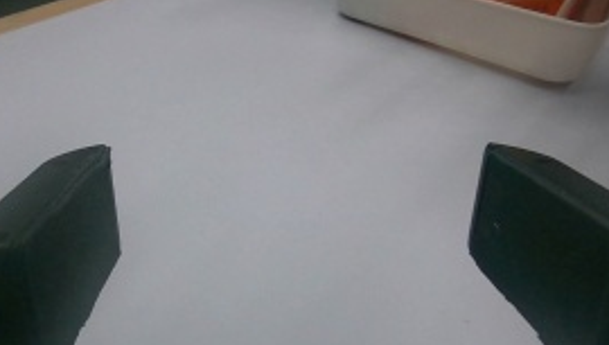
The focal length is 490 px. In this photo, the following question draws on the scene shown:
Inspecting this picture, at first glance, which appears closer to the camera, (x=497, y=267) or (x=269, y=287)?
(x=497, y=267)

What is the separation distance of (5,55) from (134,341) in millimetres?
288

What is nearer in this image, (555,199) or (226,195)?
(555,199)

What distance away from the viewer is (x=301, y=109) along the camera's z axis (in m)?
0.346

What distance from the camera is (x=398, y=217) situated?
273mm

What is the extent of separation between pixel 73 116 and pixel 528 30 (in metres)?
0.329

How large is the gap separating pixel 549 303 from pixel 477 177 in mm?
228

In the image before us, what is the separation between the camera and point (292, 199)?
0.907 feet

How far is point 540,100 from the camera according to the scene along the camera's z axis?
38.2cm

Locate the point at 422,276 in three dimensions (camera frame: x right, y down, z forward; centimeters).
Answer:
(5.8, 5.1, 24.4)

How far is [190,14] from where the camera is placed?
452 millimetres

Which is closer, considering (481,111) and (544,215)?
(544,215)

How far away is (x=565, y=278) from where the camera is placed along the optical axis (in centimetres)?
8.5

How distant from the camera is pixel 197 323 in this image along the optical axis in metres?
0.210

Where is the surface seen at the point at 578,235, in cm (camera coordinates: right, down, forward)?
(4.4, 1.0, 8.2)

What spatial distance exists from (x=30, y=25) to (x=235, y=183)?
0.271 m

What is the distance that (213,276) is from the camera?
0.756 ft
